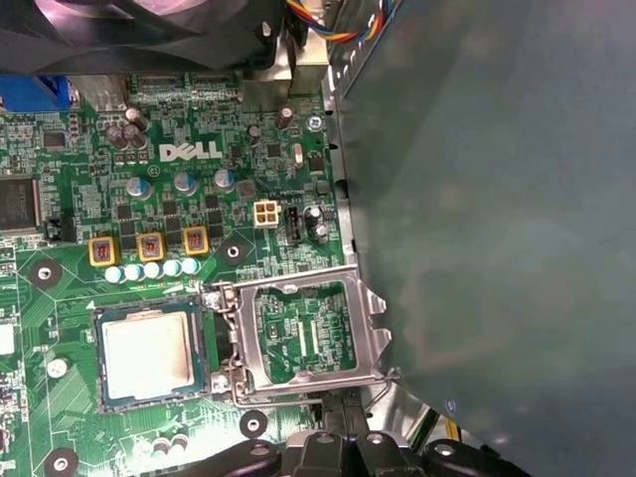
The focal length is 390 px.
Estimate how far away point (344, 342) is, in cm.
18.1
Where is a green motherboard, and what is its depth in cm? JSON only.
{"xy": [95, 211], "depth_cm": 16.3}
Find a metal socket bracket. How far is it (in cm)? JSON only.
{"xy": [365, 303], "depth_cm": 15.8}
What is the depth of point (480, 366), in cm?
10.1
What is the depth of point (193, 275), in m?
0.17
